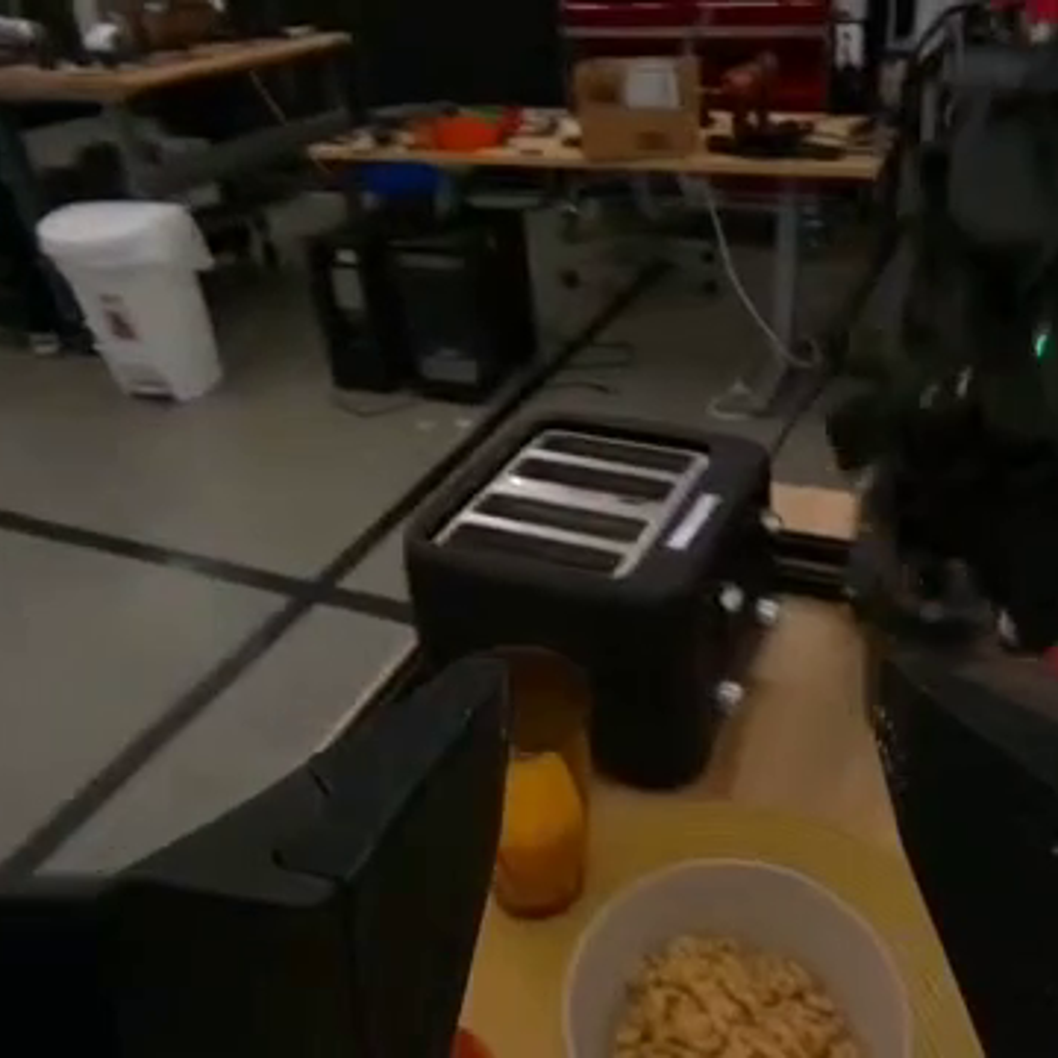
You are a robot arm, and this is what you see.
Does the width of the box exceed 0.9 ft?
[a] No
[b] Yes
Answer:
b
